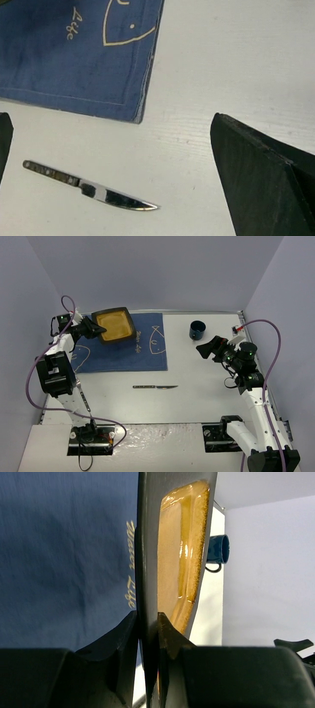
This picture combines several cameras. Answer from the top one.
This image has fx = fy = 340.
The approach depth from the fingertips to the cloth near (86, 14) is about 347 mm.
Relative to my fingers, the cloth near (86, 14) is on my left.
